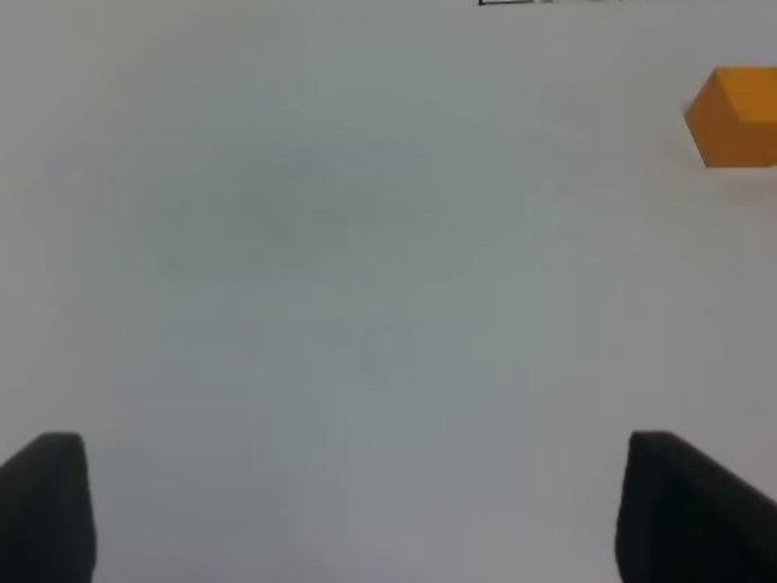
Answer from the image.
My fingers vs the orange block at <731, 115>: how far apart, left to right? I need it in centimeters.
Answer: 20.0 centimeters to the right or so.
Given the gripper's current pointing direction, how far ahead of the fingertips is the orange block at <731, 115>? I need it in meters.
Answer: 0.327 meters from the fingertips.
